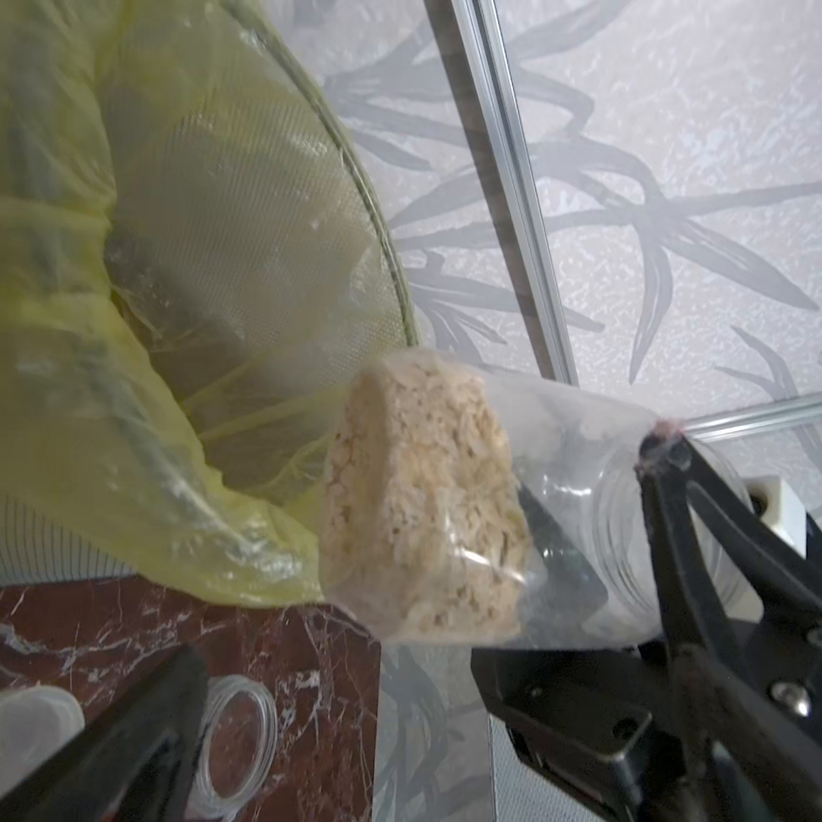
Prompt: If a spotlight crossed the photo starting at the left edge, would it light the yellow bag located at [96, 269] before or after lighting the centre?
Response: Before

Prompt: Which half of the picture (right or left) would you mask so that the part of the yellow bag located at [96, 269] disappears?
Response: Left

